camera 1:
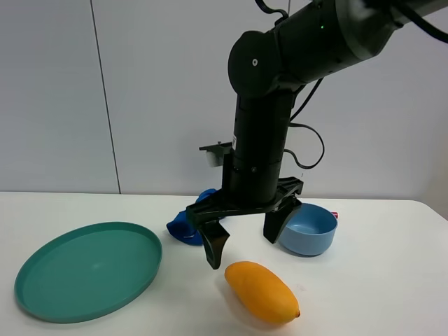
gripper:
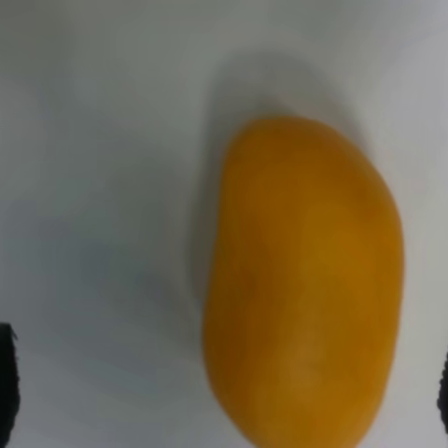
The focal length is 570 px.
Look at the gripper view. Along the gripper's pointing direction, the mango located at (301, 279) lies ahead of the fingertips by 0.045 m.
